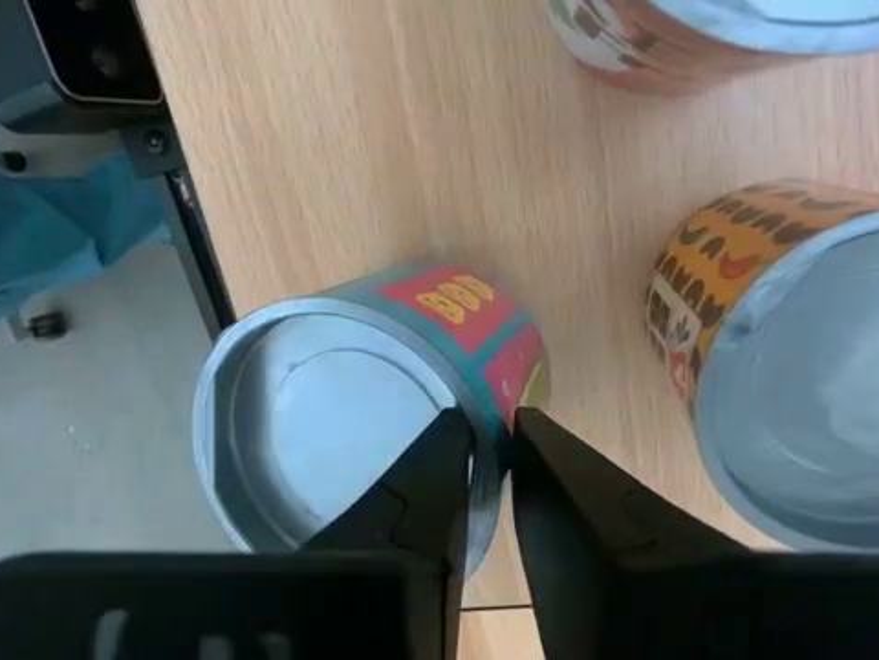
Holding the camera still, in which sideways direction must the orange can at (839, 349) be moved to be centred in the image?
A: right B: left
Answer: B
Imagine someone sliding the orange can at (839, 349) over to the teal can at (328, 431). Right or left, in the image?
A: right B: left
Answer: B
